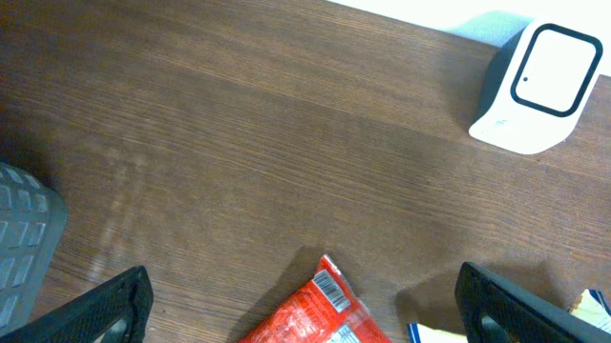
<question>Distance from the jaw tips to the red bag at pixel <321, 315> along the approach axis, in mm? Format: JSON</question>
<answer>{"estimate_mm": 136}</answer>
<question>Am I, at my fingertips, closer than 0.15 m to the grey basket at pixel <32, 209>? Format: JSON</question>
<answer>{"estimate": false}</answer>
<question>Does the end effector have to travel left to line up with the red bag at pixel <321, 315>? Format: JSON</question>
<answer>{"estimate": false}</answer>
